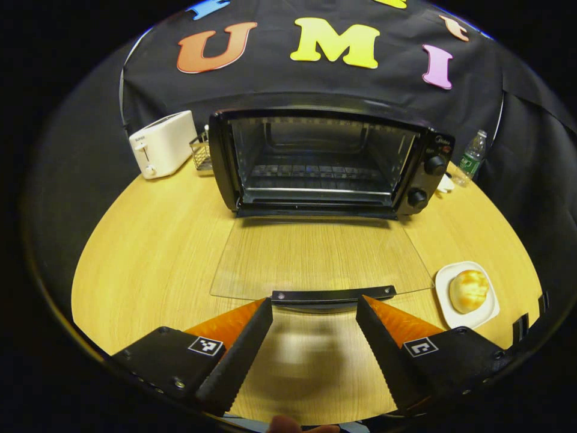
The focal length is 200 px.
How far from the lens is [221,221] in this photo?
299 mm

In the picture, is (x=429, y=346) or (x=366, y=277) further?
(x=366, y=277)

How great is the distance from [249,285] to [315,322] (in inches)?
3.61

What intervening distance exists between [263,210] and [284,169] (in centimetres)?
9.8

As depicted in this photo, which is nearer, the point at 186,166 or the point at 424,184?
the point at 424,184

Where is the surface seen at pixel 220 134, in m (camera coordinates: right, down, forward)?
(-0.083, -0.108, 0.199)

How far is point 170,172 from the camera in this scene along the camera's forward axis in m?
0.40

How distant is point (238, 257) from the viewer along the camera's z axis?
0.816 feet

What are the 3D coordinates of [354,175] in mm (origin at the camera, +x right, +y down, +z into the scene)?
(110, -80, 307)

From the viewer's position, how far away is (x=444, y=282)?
18.7 centimetres

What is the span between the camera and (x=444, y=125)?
0.50 m

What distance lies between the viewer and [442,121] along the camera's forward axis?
493 millimetres

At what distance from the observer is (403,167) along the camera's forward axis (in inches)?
8.80

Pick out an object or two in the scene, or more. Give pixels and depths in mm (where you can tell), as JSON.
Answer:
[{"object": "counter", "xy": [146, 264]}, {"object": "handle", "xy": [333, 295], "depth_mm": 170}, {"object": "electric oven", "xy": [326, 162]}]

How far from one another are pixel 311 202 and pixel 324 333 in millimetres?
198

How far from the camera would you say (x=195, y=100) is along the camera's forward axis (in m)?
0.50

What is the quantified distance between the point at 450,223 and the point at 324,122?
314mm

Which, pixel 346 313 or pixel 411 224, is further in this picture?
pixel 411 224
